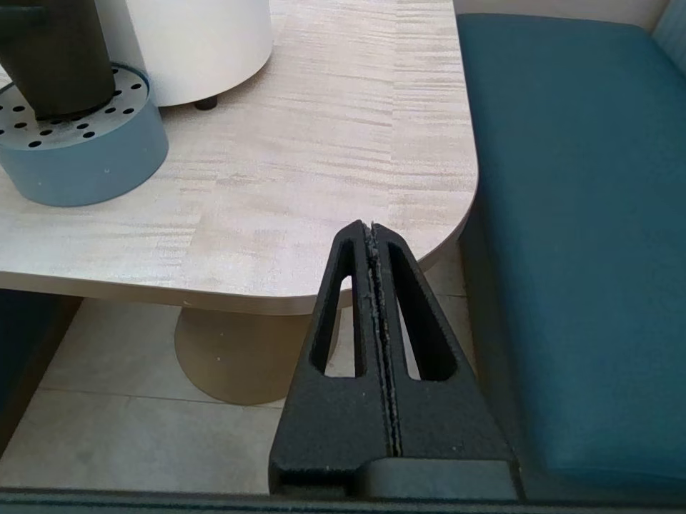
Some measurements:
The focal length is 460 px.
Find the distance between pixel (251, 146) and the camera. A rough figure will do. Roughly 37 centimetres from the viewpoint.
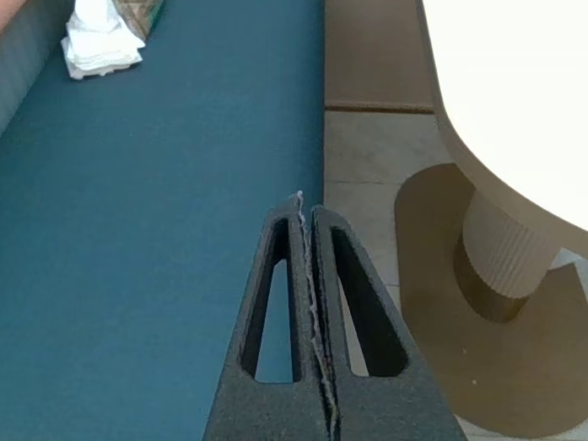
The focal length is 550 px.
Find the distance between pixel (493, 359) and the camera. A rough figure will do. Roughly 114 centimetres from the viewpoint.
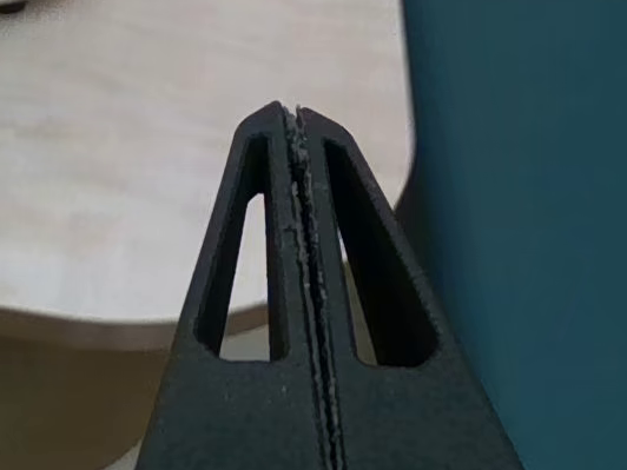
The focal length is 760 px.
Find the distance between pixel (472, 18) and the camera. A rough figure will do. Roughly 110 centimetres from the viewpoint.
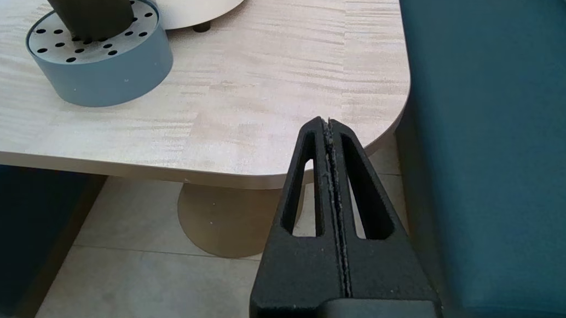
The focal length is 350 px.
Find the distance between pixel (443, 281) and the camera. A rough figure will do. Roughly 62 centimetres from the viewpoint.
